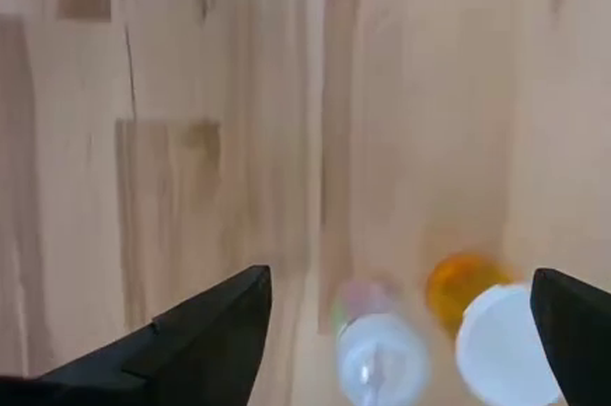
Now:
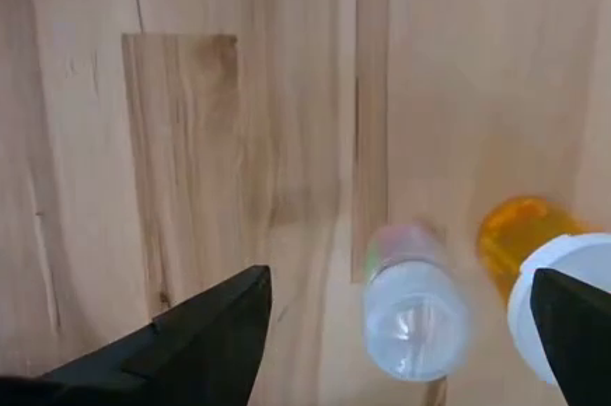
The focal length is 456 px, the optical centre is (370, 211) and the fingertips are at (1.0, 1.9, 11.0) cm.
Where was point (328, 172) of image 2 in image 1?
[299, 235]
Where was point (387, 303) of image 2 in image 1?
[357, 347]
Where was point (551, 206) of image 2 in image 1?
[485, 260]
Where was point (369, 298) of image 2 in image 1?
[341, 344]
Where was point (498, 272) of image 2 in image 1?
[445, 318]
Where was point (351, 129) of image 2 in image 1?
[318, 198]
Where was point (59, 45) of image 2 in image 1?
[56, 128]
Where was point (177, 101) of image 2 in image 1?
[164, 179]
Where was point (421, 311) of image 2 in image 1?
[382, 354]
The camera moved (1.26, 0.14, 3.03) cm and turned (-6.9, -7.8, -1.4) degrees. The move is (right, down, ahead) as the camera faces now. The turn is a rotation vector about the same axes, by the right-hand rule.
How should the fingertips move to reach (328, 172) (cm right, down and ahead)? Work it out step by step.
Match in image 1: (299, 235)
Lens distortion: small
Without the rotation = (299, 235) rotated by (6.9, 7.8, 1.4) degrees = (362, 179)
Disparity in x = 362 - 328 = 34 px
Pixels from centre = 362 - 370 = -8 px
Depth = (focal length × move right - pixels from centre × move ahead) / disparity = (456 × 1.26 - (-8) × 3.03) / 34 = (574.56 - (-24.24)) / 34 = 598.8 / 34 = 17.6 cm
Right of the camera = (x - centre x) × depth / focal length = (328 - 370) × 17.6 / 456 = -1.6 cm
Down from the camera = (y - centre y) × depth / focal length = (172 - 211) × 17.6 / 456 = -1.5 cm
Offset = (right, down, depth) - fingertips = (-1.6, -1.5, 17.6) - (1.0, 1.9, 11.0) = (-2.6, -3.4, 6.6) cm
Between the fingers? no
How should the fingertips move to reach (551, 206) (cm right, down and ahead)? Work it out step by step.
Match in image 1: (485, 260)
Lens distortion: small
Without the rotation = (485, 260) rotated by (6.9, 7.8, 1.4) degrees = (552, 209)
Disparity in y = 209 - 206 = 3 px, too small to triangulate
Depth ≈ 18.4 cm
Right of the camera = (x - centre x) × depth / focal length = (551 - 370) × 18.4 / 456 = 7.3 cm
Down from the camera = (y - centre y) × depth / focal length = (206 - 211) × 18.4 / 456 = -0.2 cm
Offset = (right, down, depth) - fingertips = (7.3, -0.2, 18.4) - (1.0, 1.9, 11.0) = (6.3, -2.1, 7.4) cm
Between the fingers? no
